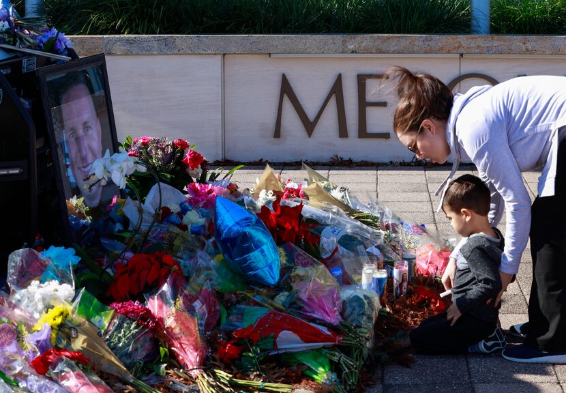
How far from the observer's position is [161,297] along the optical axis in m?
3.08

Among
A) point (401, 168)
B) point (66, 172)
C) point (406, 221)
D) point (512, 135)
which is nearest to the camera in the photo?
point (512, 135)

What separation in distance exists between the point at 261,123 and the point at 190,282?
4749mm

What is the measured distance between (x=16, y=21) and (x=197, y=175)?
1422mm

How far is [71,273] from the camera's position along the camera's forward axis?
10.1 feet

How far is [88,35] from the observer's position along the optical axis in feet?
25.4

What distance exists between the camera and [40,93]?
3.54 metres

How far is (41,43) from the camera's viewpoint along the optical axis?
3975 millimetres

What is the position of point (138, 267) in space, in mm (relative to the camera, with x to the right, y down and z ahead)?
(-651, 320, 3213)

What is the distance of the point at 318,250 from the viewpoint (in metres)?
3.83

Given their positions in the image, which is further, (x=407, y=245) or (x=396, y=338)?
(x=407, y=245)

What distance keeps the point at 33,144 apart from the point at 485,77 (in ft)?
17.6

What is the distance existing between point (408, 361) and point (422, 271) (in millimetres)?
1068

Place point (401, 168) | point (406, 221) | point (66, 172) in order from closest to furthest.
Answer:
point (66, 172) → point (406, 221) → point (401, 168)

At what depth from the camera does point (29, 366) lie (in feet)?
9.09

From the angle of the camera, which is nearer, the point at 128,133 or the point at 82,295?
the point at 82,295

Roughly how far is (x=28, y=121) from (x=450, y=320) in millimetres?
2150

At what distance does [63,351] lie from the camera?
9.04 ft

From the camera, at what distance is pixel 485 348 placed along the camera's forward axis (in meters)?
3.29

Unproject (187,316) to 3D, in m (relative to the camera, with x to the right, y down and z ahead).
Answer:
(-0.41, 0.51, 3.03)

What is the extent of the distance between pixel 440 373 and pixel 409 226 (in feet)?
5.31

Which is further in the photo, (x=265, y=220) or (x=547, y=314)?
(x=265, y=220)

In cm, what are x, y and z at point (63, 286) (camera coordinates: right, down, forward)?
(-90, 37, 294)
